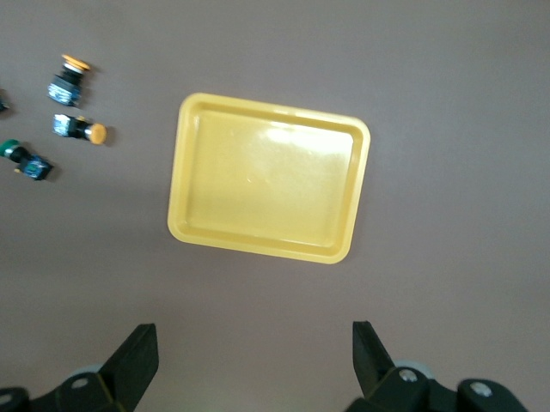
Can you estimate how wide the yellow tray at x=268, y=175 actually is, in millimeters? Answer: 330
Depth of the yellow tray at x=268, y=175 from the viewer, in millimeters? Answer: 612
